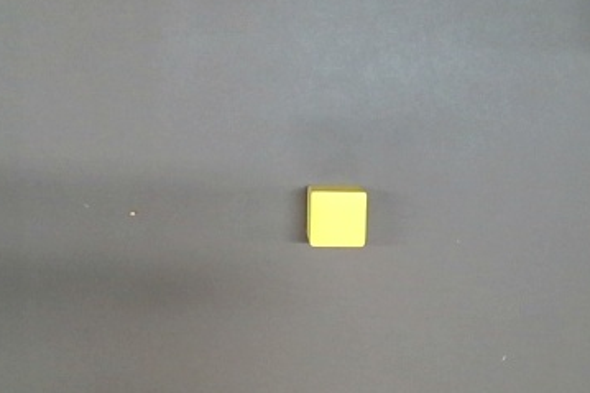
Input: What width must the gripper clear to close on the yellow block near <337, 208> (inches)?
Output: 2.0
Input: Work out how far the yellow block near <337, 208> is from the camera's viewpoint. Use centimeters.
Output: 56.2
